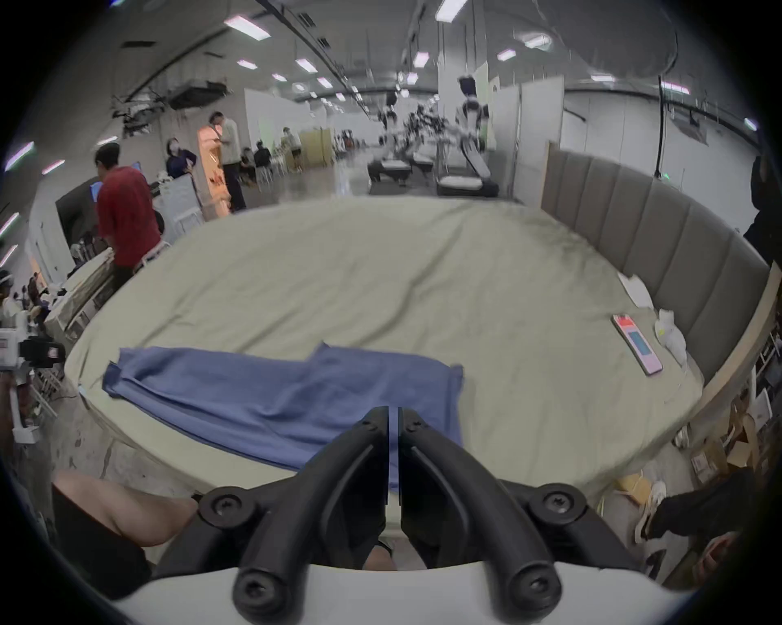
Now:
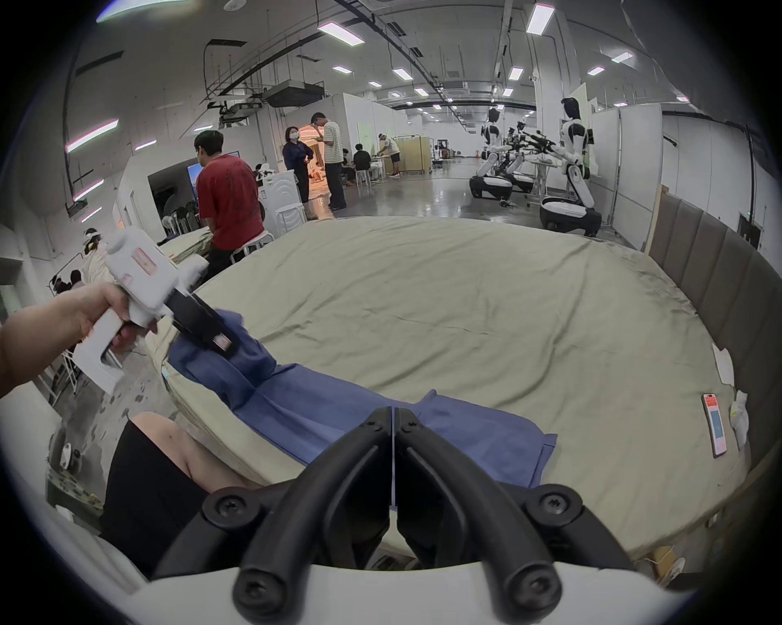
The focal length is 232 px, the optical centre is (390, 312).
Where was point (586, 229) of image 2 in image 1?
[483, 198]
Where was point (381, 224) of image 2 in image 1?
[268, 213]
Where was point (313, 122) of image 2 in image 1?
[211, 122]
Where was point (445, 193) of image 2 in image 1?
[350, 183]
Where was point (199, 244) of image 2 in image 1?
[103, 266]
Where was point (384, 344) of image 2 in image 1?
[246, 313]
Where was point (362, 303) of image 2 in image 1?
[233, 284]
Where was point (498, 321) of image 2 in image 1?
[357, 275]
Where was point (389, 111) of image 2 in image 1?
[292, 105]
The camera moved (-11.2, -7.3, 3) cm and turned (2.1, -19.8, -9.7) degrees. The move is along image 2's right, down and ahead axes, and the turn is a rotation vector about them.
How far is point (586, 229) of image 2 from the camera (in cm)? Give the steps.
In image 1: (483, 198)
Lens distortion: too large to triangulate
Depth: about 176.0 cm
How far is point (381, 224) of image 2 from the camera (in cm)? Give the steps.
In image 1: (268, 213)
Lens distortion: too large to triangulate
Depth: about 103.8 cm
